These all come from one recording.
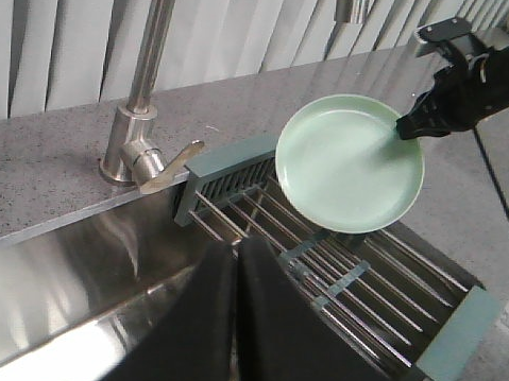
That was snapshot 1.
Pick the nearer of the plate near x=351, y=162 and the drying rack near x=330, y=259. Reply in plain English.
The plate is nearer the lens.
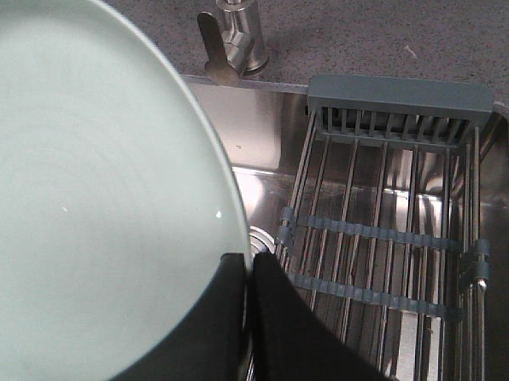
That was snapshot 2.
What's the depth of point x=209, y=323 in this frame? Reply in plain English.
The camera is 8.2cm from point x=209, y=323.
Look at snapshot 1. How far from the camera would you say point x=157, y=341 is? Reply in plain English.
Close to 7.8cm.
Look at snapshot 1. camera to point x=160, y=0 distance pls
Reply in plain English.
Close to 48.0cm.
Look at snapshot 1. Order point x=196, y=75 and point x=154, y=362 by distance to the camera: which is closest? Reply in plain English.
point x=154, y=362
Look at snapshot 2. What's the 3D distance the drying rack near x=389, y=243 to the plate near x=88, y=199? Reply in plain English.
Somewhere around 37.3cm.
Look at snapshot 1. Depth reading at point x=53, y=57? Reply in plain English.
About 61.3cm.
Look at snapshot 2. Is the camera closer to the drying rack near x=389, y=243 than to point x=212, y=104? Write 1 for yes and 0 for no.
1
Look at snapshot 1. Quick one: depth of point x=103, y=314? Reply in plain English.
I'd estimate 69.6cm.
